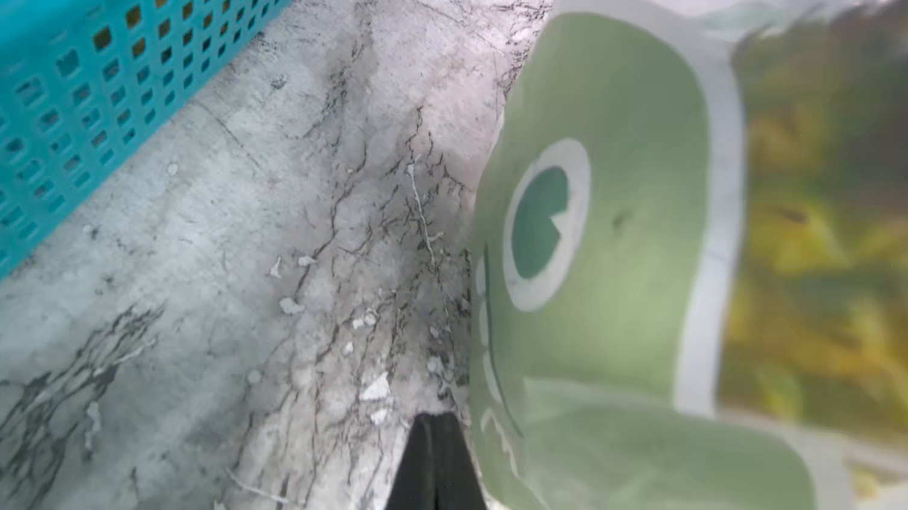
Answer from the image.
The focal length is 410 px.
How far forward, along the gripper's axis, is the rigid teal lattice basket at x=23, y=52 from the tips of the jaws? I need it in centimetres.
1.4cm from the fingertips.
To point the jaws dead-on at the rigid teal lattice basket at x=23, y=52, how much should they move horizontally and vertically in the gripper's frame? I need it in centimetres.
It's 7.3cm left and 7.8cm up.
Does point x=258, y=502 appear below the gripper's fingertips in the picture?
Yes.
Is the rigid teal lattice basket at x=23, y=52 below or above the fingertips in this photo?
The rigid teal lattice basket at x=23, y=52 appears above the fingertips in the photo.
